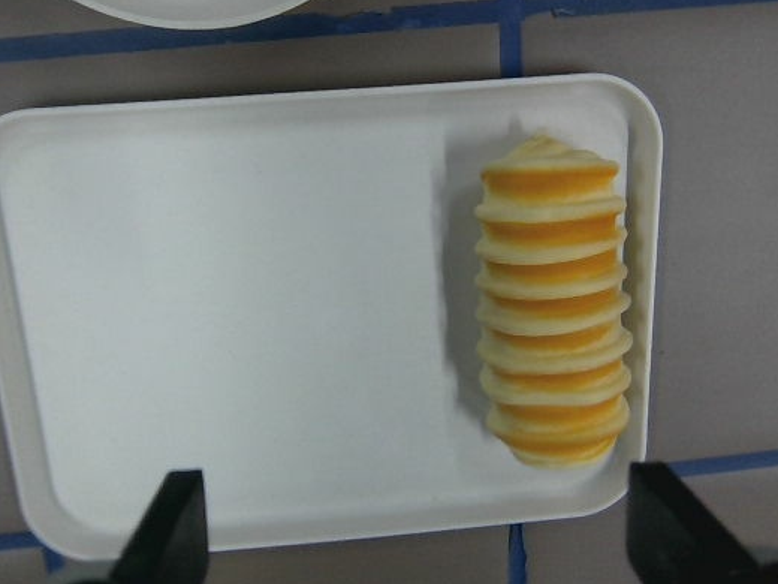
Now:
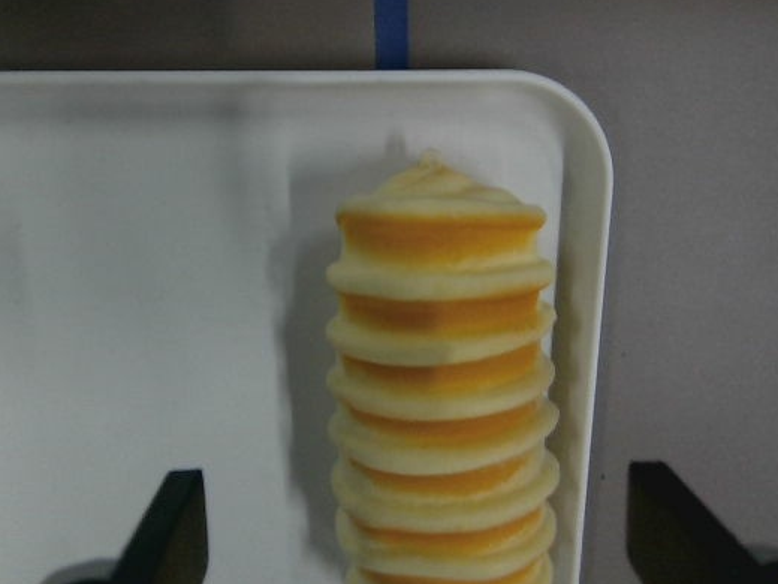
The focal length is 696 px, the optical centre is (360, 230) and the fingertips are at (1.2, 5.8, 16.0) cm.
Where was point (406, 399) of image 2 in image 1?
[532, 286]
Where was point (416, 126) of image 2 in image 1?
[528, 113]
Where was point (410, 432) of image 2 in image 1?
[536, 308]
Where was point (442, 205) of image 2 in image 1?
[553, 162]
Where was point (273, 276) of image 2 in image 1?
[435, 217]
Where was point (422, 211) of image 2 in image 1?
[541, 167]
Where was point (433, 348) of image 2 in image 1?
[549, 253]
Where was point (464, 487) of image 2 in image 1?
[571, 343]
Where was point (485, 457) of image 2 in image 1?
[584, 323]
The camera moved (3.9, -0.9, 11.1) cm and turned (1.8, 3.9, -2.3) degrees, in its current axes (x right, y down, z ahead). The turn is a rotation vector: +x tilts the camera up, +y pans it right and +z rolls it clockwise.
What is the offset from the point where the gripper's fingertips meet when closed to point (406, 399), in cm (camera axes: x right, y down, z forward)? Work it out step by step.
Match in image 1: (532, 286)
Lens distortion: small
Without the rotation = (532, 286) rotated by (-1.8, -3.9, 2.3) degrees = (480, 313)
Parallax in y = 313 - 399 = -86 px
Pixels from centre = 313 - 230 = 83 px
Depth = (focal length · move down - pixels from centre · move ahead) / parallax = (696 · (-0.9) - 83 · 11.1) / (-86) = (-626.4 - 921.3) / (-86) = -1547.7 / (-86) = 18.0 cm
Right of the camera = (x - centre x) · depth / focal length = (406 - 360) · 18.0 / 696 = 1.2 cm
Down from the camera = (y - centre y) · depth / focal length = (399 - 230) · 18.0 / 696 = 4.4 cm
From the fingertips = (right, down, depth) - fingertips = (1.2, 4.4, 18.0) - (1.2, 5.8, 16.0) = (0.0, -1.4, 2.0) cm
Between the fingers? no
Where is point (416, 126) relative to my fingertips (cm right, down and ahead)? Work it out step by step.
Match in image 1: (528, 113)
Lens distortion: small
Without the rotation = (528, 113) rotated by (-1.8, -3.9, 2.3) degrees = (482, 143)
Parallax in x = 482 - 416 = 66 px
Pixels from centre = 482 - 360 = 122 px
Depth = (focal length · move right - pixels from centre · move ahead) / parallax = (696 · 3.9 - 122 · 11.1) / 66 = (2714.4 - 1354.2) / 66 = 1360.2 / 66 = 20.6 cm
Right of the camera = (x - centre x) · depth / focal length = (416 - 360) · 20.6 / 696 = 1.7 cm
Down from the camera = (y - centre y) · depth / focal length = (126 - 230) · 20.6 / 696 = -3.1 cm
From the fingertips = (right, down, depth) - fingertips = (1.7, -3.1, 20.6) - (1.2, 5.8, 16.0) = (0.5, -8.9, 4.6) cm
Between the fingers? no
